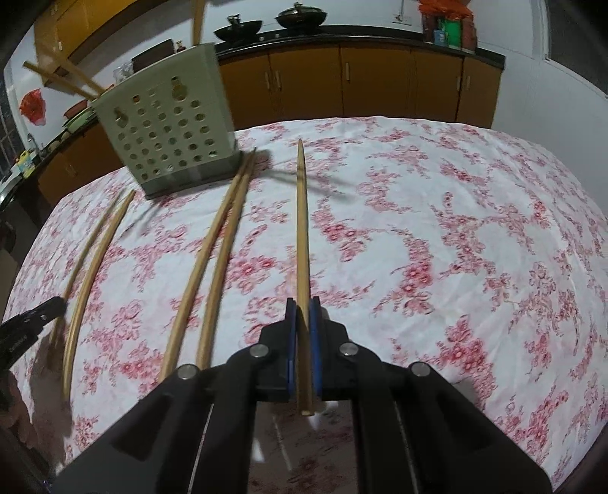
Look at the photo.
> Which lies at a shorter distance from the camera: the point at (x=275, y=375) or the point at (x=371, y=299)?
the point at (x=275, y=375)
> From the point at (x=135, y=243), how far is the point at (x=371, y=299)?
roughly 22.2cm
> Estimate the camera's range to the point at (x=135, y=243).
roughly 19.3cm
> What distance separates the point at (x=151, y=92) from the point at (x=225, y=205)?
roughly 13.6cm
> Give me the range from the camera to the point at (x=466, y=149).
roughly 24.6cm
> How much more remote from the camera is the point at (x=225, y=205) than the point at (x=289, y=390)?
roughly 13.7cm
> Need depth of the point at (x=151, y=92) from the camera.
roughly 14.3cm
